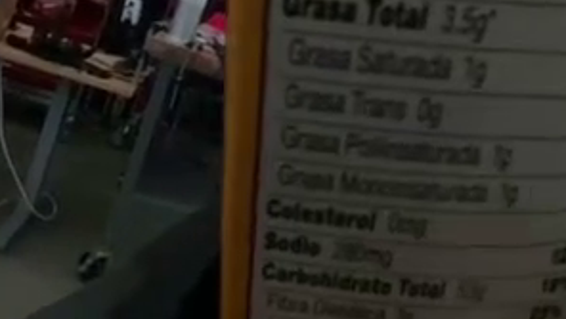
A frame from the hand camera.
farther from camera: point x=43, y=237 than point x=176, y=60? Yes or no?
yes
Camera distance of point x=41, y=186?
2.8 meters.
Point x=457, y=237 and point x=106, y=69: which one is nearer to the camera?
Point x=457, y=237.
I'm wondering how far point x=176, y=60 is from point x=48, y=20.
0.6 meters
Find the depth of point x=48, y=20.
Around 2.5 meters.
Give me the depth of point x=100, y=111.
About 4.1 meters.
Can you measure point x=106, y=69 to point x=43, y=237?
0.8 meters
What's the length of the vector from point x=457, y=237 to point x=41, y=186?
Approximately 2.9 meters.
